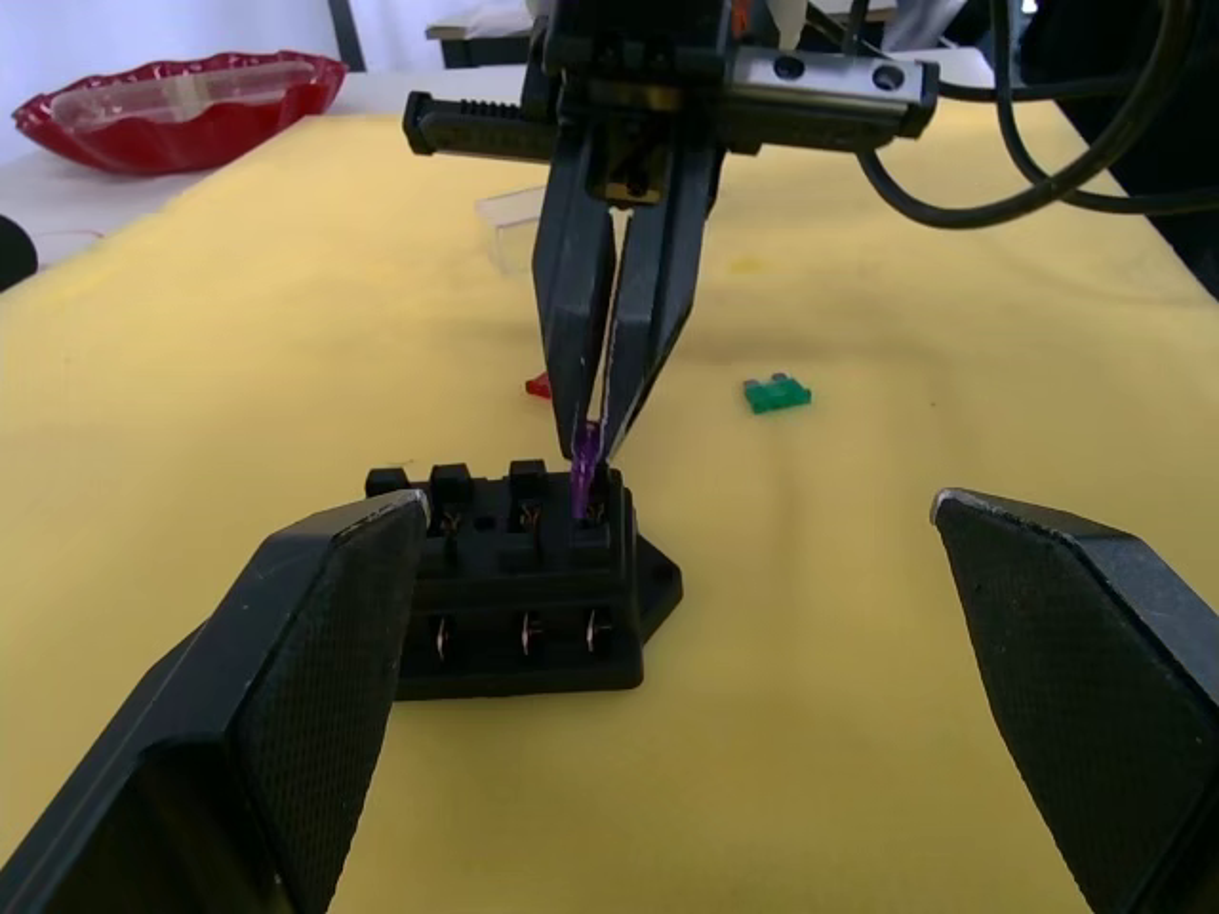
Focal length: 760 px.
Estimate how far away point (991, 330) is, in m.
0.255
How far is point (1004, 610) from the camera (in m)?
0.086
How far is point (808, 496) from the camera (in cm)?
19.6
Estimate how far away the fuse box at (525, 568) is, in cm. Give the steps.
Physical span ≈ 5.0 cm
Opposite edges: (519, 462), (533, 694)
Span in pixels = √((533 − 519)² + (694 − 462)²) = 232 px
Depth = focal length × physical span / span in pixels = 760 × 5.0 / 232 = 16.4 cm
